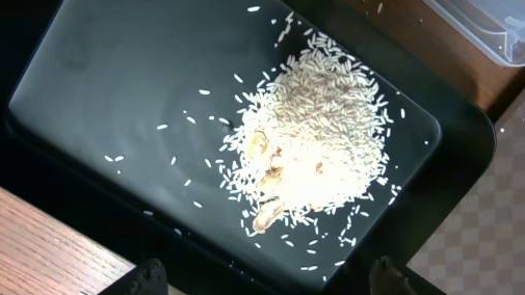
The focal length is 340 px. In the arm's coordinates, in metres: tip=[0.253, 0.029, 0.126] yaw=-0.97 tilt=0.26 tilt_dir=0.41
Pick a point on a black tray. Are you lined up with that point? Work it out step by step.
Black tray: pixel (241, 278)
Going straight down, the gripper lands at: (255, 168)
Gap right in the picture ≈ -0.010 m
Gap up in the picture ≈ -0.082 m
Picture right, in the arm's axes = (cos(yaw), sin(yaw)) = (cos(-0.97), sin(-0.97)) = (0.565, -0.825)
Picture up, in the arm's axes = (-sin(yaw), cos(yaw)) = (0.825, 0.565)
Move = gap right × picture right + gap up × picture up = -0.010 × (0.565, -0.825) + (-0.082) × (0.825, 0.565) = (-0.073, -0.038) m
Goal = tip + move = (0.253, 0.029) + (-0.073, -0.038) = (0.180, -0.009) m
Distance to move = √((-0.073)² + (-0.038)²) = 0.082 m
Lined up (within 0.02 m)? 0.082 ≥ 0.02, so no
